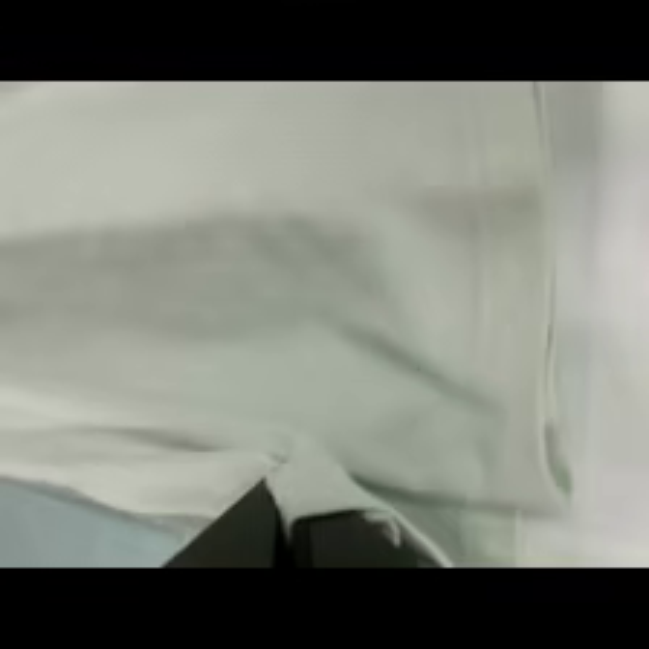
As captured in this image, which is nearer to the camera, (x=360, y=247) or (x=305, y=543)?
(x=305, y=543)

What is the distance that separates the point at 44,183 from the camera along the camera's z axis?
0.989 ft

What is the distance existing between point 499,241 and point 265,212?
8.6cm

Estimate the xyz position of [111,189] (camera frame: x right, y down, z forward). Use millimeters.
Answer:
(-74, -74, 287)

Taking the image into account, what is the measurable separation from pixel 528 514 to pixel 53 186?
0.24 metres

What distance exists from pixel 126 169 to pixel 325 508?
181mm

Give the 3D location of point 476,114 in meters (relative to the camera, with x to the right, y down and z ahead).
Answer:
(0.056, -0.071, 0.192)

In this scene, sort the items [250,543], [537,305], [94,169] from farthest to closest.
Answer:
[94,169]
[537,305]
[250,543]

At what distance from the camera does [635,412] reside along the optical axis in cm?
19.3

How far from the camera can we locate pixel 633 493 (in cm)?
20.0

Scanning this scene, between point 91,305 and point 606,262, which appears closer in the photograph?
point 606,262

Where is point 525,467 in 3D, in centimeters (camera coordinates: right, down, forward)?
(8.0, 3.5, 21.9)

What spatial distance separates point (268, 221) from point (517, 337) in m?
0.10

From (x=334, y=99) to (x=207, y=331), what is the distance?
0.342ft

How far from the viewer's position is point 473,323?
214mm

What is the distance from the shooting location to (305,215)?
23.5cm

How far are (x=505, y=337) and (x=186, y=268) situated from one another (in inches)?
5.13

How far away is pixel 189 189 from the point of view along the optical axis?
26.2 cm

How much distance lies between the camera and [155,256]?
11.07 inches

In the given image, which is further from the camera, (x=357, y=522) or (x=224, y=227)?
(x=224, y=227)

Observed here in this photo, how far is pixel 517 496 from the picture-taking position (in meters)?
0.22

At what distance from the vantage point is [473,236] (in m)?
0.20

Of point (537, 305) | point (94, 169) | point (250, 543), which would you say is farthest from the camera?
point (94, 169)
